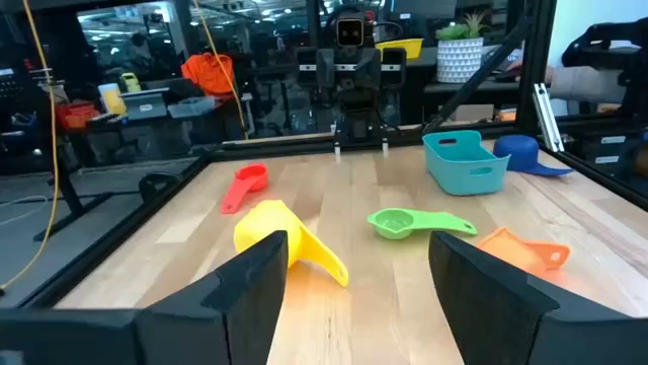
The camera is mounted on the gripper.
Q: Interpolating halfway from the light blue cup located at (467, 168) toward the yellow cup located at (268, 218), is the new point to the right or left of where you started?
A: Left
Q: For someone looking through this camera's viewfinder, is the light blue cup located at (467, 168) on their left or right?
A: Right
